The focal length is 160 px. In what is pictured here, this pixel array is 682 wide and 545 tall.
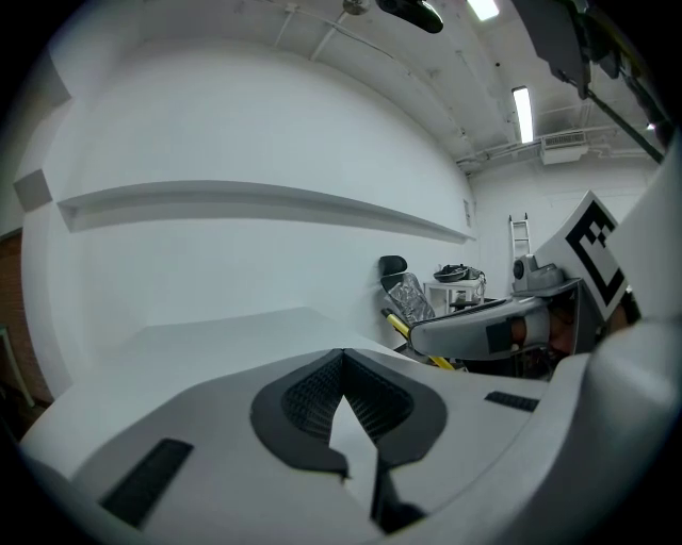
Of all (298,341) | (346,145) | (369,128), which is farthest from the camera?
(369,128)

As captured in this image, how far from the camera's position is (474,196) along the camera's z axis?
9.595 ft

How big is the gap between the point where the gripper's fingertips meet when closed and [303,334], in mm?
577

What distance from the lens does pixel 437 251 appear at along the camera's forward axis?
2.038 metres

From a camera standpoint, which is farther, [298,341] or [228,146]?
[228,146]

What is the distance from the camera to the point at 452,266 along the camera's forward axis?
5.716 ft

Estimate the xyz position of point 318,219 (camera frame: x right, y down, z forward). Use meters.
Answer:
(-0.163, -0.369, 1.097)

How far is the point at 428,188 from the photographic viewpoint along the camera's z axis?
5.611 ft

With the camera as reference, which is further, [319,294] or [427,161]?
[427,161]

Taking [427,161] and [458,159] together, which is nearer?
[427,161]

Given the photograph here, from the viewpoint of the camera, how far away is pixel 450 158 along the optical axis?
7.649ft

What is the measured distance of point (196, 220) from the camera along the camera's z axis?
27.23 inches

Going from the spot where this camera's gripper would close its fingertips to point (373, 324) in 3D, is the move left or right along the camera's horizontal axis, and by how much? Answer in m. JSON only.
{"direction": "right", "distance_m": 0.282}

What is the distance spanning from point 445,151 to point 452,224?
153.5cm

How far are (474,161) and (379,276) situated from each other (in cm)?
335.7

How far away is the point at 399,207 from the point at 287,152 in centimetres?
101.9

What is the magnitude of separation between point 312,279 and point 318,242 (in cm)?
26.1

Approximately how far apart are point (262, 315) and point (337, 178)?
1.001m

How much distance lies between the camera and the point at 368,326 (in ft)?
4.427

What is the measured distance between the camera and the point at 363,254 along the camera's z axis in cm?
131.6

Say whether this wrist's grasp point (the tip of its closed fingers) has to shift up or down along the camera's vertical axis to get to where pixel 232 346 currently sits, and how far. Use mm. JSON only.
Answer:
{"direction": "down", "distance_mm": 227}

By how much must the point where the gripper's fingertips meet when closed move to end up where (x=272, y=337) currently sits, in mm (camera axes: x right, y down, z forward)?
(-287, 215, 485)

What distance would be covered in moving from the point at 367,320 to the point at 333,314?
0.354 metres

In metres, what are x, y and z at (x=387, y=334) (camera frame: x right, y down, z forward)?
(0.454, 0.620, 1.488)

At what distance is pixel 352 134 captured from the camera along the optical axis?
1079 mm

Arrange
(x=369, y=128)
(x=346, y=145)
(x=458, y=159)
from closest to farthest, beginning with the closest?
(x=346, y=145)
(x=369, y=128)
(x=458, y=159)

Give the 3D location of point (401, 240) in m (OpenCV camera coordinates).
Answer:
(0.620, -0.330, 1.585)
